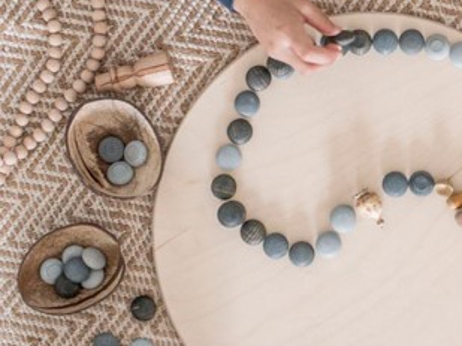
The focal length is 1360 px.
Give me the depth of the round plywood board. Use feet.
4.3 ft
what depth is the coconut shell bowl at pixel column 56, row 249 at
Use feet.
4.3 ft
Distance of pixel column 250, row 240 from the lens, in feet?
4.2 ft
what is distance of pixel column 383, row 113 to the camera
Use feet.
4.3 ft
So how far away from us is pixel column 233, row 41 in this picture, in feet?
4.4 ft
